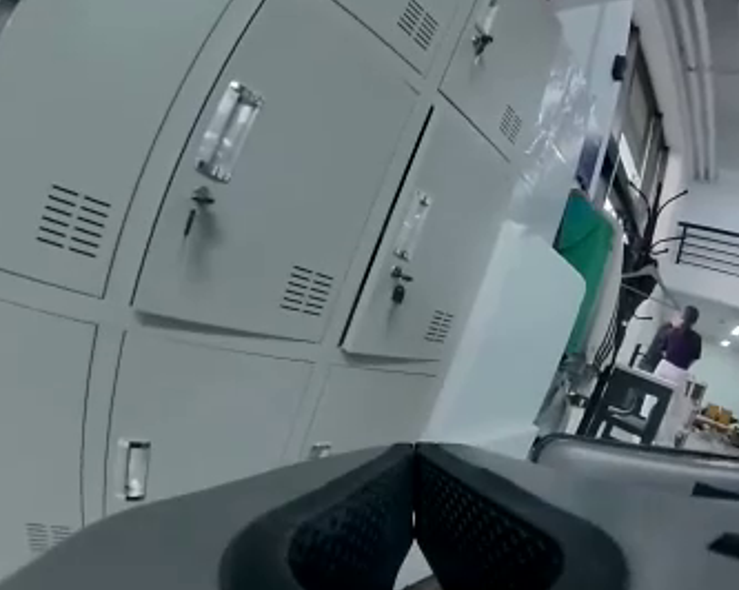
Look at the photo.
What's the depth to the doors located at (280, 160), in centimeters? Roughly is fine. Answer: 39
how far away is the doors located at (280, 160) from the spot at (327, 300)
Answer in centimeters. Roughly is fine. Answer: 20
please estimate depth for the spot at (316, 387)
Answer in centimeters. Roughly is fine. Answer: 52
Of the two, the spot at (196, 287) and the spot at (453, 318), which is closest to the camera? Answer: spot at (196, 287)
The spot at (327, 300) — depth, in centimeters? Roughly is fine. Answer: 49
